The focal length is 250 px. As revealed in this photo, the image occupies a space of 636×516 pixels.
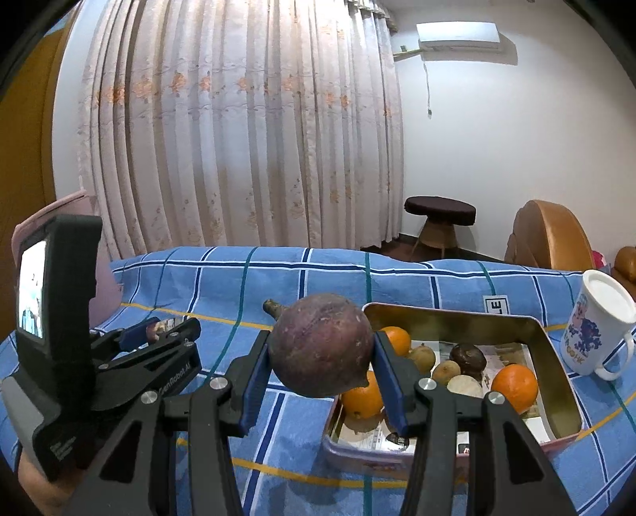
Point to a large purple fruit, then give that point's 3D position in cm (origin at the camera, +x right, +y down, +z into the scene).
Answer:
(321, 351), at (0.0, 3.1, 9.5)

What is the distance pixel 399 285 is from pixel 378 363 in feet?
0.577

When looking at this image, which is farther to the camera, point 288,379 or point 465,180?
point 465,180

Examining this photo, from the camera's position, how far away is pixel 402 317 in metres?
0.231

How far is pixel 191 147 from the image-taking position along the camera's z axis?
81.9 centimetres

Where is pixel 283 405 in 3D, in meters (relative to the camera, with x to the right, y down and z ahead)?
(-0.032, 0.112, 0.184)

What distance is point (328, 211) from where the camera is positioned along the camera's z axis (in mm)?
1596

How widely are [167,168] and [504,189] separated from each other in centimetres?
249.9

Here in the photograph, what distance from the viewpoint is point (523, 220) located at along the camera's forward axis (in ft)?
3.862

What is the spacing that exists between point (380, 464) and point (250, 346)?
7.24 inches

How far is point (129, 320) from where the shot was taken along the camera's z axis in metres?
0.282

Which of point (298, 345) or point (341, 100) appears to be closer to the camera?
point (298, 345)

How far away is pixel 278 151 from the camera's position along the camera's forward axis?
1189 millimetres

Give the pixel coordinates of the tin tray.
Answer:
[556,381]

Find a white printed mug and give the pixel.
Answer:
(596, 324)

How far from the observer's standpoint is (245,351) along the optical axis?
24.4 centimetres

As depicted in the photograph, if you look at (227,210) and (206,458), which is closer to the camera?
(206,458)

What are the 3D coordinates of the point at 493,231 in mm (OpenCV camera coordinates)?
(1663, -403, 1891)

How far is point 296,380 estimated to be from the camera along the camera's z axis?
3.77 inches

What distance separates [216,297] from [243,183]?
957 millimetres
